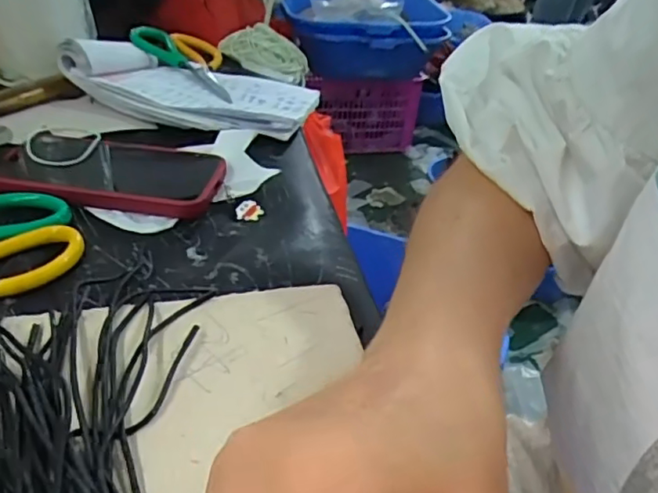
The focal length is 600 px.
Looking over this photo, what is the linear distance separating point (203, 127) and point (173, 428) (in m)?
0.34

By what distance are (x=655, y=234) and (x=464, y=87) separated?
0.451ft

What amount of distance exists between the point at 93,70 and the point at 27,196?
18.5 centimetres

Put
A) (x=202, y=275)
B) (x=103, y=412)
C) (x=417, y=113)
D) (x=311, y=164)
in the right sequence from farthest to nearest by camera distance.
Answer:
(x=417, y=113) → (x=311, y=164) → (x=202, y=275) → (x=103, y=412)

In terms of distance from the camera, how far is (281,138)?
552 millimetres

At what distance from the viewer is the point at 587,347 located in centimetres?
25.2

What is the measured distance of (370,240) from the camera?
4.763ft

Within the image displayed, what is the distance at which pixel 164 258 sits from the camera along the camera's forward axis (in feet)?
1.32

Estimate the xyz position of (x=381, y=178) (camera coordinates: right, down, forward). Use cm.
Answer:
(19.8, -25.4, 224.6)

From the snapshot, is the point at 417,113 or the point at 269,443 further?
the point at 417,113

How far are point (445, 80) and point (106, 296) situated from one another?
0.780 ft

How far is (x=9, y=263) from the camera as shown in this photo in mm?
387

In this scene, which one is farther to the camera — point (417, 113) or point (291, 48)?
point (417, 113)

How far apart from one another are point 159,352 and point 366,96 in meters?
2.17

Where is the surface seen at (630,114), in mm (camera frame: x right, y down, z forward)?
(126, -55, 251)

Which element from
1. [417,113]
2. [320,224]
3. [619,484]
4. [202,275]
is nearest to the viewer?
[619,484]

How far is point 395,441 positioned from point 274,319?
0.619 feet

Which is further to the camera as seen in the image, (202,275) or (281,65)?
(281,65)

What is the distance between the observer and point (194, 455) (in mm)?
255

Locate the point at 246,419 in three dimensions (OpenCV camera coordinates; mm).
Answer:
(-38, 79, 274)

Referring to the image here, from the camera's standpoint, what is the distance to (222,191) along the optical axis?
46.4cm

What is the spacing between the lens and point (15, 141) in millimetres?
492

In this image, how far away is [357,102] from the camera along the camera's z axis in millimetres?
2336
